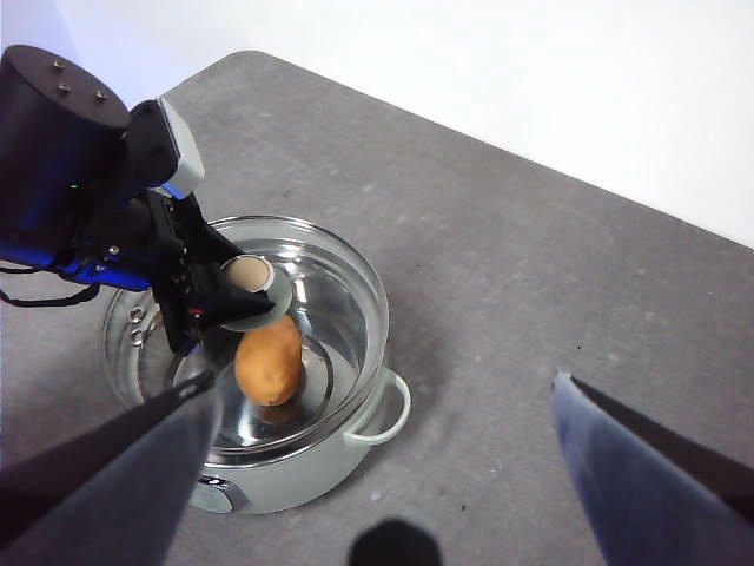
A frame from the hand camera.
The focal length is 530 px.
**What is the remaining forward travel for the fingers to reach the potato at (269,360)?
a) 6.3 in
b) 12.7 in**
b

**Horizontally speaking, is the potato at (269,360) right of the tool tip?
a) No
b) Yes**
a

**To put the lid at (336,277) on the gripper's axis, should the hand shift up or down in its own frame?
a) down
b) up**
a

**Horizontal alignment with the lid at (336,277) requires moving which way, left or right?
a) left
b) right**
a

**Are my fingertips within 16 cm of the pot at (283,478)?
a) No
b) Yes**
a

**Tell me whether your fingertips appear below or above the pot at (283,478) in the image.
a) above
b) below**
a

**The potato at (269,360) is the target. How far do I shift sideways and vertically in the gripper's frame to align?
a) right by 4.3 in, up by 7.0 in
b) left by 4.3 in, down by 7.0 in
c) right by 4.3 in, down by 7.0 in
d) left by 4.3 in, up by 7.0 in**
b

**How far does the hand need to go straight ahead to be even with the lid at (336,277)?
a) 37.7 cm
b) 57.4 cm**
a

